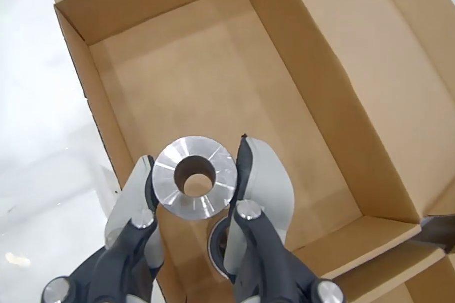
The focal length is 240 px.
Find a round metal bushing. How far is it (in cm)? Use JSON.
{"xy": [188, 156], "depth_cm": 11.0}
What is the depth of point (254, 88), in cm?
26.7
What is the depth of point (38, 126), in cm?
27.0
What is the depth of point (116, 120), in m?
0.27
